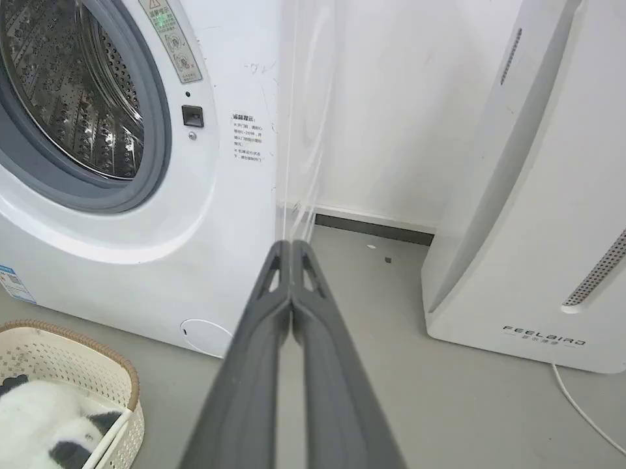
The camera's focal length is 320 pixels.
Query: Is the panda plush toy at pixel (19, 420) less than 0.67 m out from the lens? Answer yes or no.
Result: Yes.
Query: how much further is the surface at (51, 444) than the surface at (180, 74) from the cam
Use m. A rough figure will do.
Result: I'd say 0.08 m.
Query: What is the distance between the camera and the surface at (447, 158) in m? A rough figure will do.
Result: Around 0.81 m.
